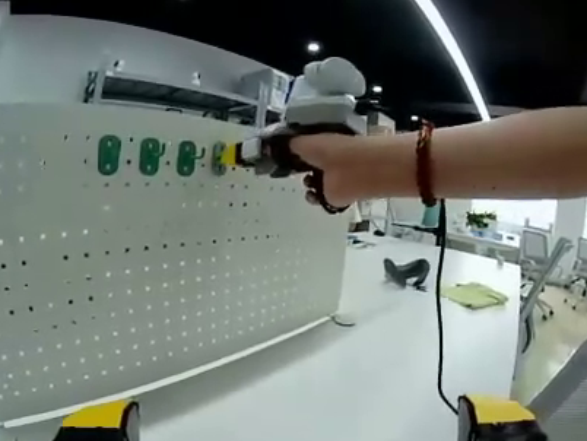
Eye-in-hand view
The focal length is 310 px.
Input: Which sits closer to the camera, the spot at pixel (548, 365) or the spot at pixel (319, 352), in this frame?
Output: The spot at pixel (319, 352)
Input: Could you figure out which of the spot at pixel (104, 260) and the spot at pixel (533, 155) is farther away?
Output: The spot at pixel (104, 260)
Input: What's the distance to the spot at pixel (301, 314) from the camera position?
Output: Approximately 597 mm
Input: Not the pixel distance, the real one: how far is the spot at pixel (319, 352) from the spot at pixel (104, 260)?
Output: Approximately 394 mm
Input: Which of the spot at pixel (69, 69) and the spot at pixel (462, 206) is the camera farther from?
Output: The spot at pixel (462, 206)
